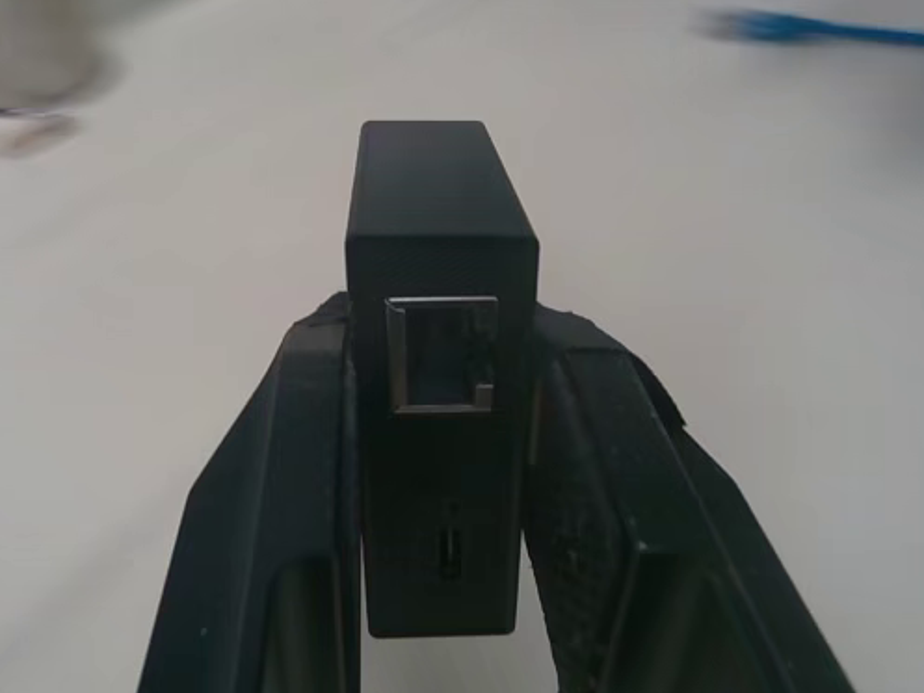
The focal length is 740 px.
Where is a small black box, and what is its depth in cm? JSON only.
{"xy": [439, 233], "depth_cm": 7.3}
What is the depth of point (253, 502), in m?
0.062
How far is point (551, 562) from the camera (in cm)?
7.4
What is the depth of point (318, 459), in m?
0.064
